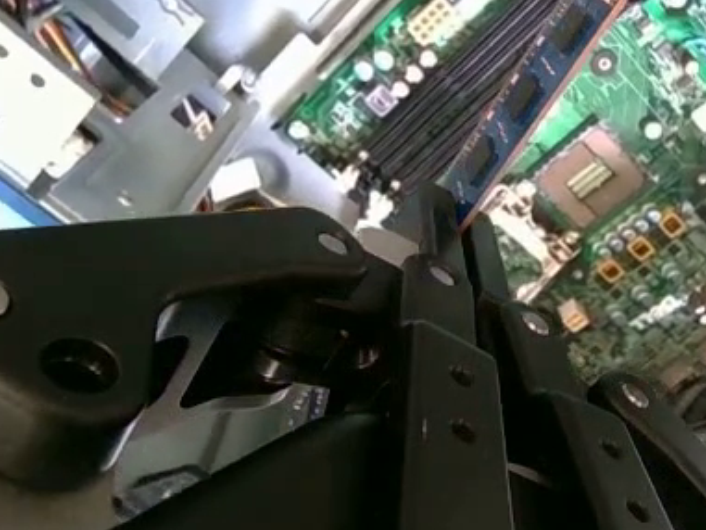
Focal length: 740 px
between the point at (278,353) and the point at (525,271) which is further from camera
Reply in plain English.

Looks like the point at (525,271).

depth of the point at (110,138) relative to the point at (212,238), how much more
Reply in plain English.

Approximately 14.3 cm.

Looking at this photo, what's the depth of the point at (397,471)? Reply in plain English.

Close to 7.4 cm.

